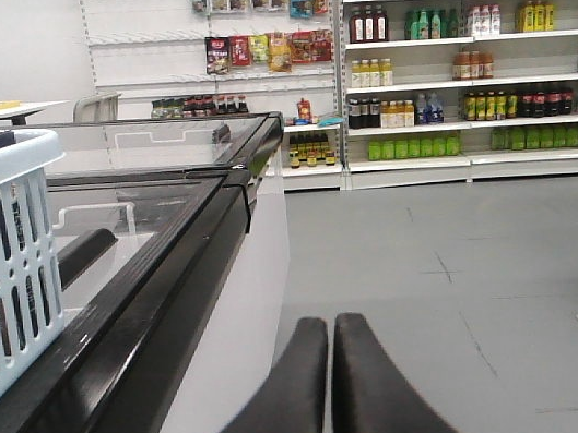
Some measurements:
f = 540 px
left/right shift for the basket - Left by 0.197 m.
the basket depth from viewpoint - 0.352 m.
